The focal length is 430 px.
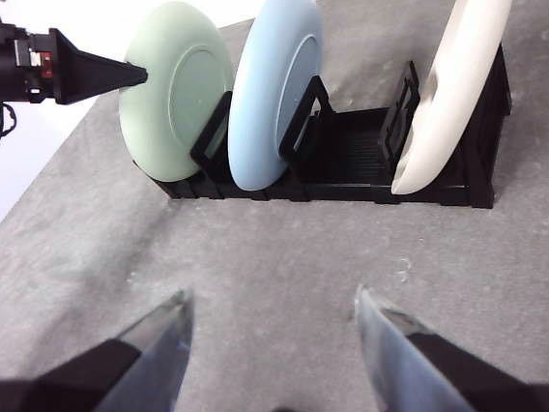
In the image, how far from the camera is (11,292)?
655 mm

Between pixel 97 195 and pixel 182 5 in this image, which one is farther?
pixel 97 195

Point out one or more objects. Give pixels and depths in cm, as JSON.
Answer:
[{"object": "rack", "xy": [347, 158], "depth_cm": 46.5}]

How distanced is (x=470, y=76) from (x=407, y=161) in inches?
2.65

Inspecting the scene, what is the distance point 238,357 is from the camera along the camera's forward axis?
0.390 meters

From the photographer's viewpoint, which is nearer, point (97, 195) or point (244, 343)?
point (244, 343)

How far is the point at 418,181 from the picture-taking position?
0.316 m

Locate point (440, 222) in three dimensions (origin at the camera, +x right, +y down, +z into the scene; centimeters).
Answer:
(14.1, 1.4, 37.1)

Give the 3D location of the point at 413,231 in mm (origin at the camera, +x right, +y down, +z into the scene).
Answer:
(121, 22, 379)

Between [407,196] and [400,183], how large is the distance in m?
0.074

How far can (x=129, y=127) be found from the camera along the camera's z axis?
0.439 metres

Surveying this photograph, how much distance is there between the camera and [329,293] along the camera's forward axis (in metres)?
0.384

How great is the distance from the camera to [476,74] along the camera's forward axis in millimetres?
264

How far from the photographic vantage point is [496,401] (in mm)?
65

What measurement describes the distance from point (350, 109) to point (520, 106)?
0.597 feet

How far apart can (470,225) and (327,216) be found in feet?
0.444

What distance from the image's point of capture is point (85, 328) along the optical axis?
520mm

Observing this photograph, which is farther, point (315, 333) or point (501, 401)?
point (315, 333)
